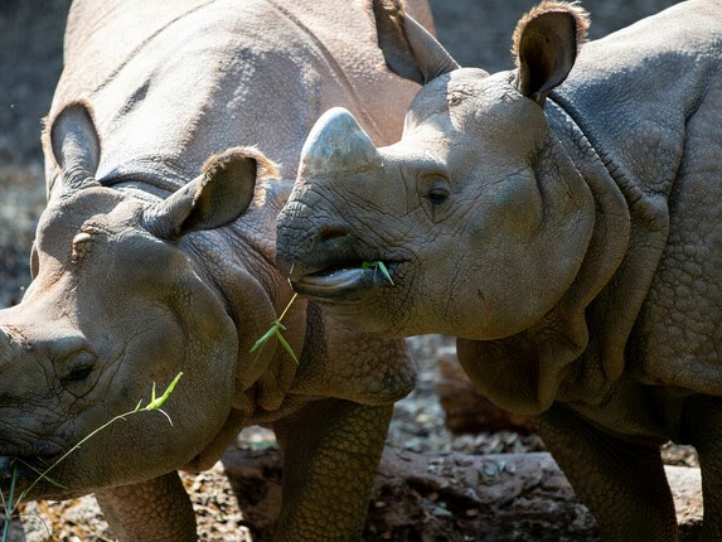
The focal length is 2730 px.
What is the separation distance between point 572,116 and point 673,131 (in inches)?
14.8

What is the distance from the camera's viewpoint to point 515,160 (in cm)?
915

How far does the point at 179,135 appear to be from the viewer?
10.3m

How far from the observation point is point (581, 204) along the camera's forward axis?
933 cm

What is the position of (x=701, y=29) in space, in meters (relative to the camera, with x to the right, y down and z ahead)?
(1.25, -0.89, 10.08)

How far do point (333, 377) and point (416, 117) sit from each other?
1.25 metres

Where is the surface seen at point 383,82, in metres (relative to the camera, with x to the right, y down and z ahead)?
(0.10, -0.82, 11.88)

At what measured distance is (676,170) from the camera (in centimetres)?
954

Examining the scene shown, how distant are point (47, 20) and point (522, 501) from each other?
66.0 feet

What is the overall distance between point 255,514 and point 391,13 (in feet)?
12.5

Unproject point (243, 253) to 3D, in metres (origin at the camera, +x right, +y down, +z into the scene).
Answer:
(-0.43, -0.06, 9.96)

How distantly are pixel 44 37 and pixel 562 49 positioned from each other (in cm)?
2243

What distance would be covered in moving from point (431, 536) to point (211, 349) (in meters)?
3.59

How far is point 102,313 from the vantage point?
900 centimetres

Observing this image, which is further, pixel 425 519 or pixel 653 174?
pixel 425 519

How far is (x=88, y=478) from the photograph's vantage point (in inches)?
356

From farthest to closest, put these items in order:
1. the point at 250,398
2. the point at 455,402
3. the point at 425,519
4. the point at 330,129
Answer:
the point at 455,402 → the point at 425,519 → the point at 250,398 → the point at 330,129

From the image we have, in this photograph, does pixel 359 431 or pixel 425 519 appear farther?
pixel 425 519

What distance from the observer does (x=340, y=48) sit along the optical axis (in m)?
11.8

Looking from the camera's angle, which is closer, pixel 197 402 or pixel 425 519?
pixel 197 402

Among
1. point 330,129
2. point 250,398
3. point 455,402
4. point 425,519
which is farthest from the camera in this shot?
point 455,402

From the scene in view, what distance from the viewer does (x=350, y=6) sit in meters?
12.5

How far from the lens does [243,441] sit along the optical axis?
1556 cm
